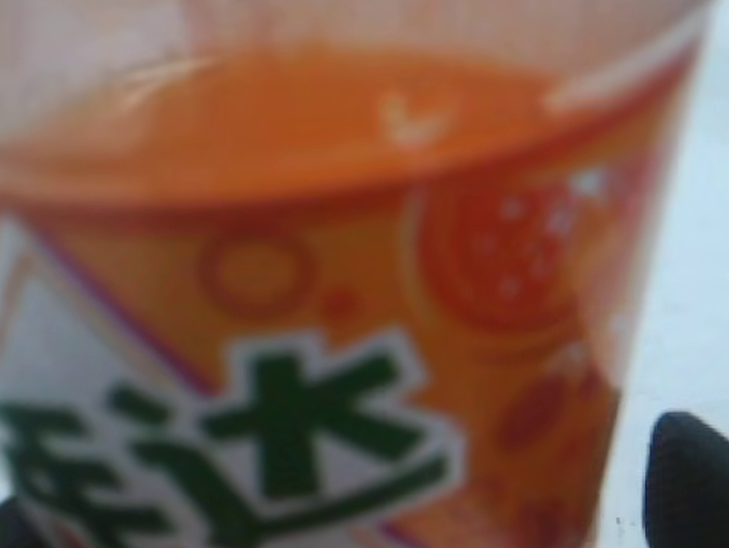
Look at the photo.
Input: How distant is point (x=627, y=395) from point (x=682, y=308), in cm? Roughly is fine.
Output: Straight line: 5cm.
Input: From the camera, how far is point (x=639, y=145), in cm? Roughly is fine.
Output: 33cm from the camera.
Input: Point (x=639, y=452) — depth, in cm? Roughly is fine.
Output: Roughly 21cm.
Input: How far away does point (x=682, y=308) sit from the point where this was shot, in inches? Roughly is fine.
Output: Somewhere near 10in.
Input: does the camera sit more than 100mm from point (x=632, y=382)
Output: yes
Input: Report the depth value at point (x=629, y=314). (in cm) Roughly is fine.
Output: Approximately 26cm.
